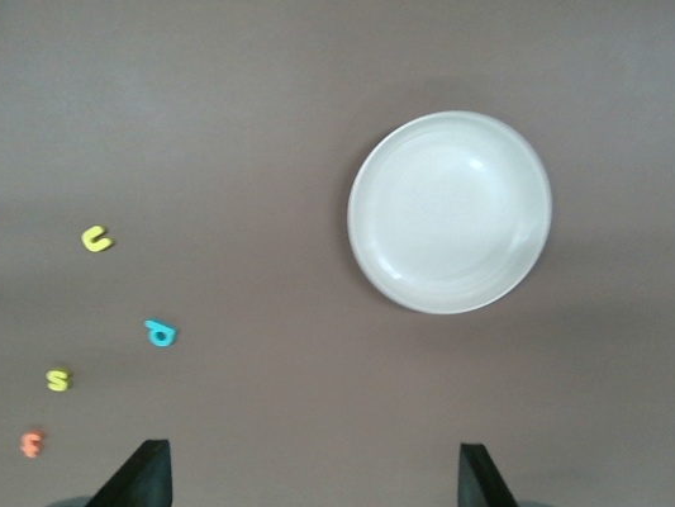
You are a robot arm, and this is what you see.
How far does the camera sit from the beige plate located at 450,212? I'd estimate 49.8 cm.
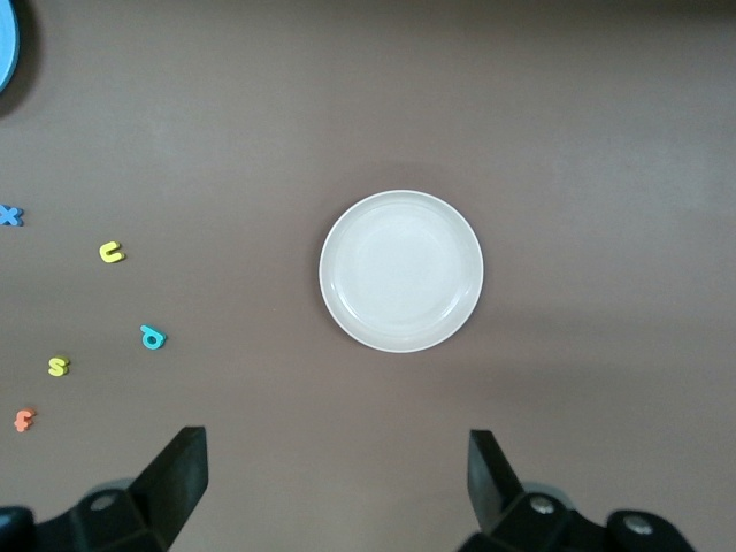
How far does the camera sit from the beige plate located at 401,270? I'd estimate 55.6 cm.
